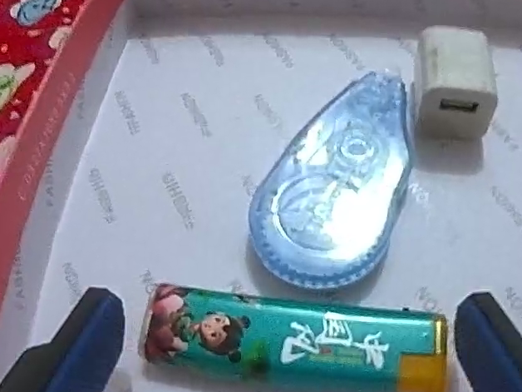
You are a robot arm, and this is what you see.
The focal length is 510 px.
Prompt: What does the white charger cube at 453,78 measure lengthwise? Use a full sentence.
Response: The real-world length of the white charger cube at 453,78 comes to approximately 3.8 centimeters.

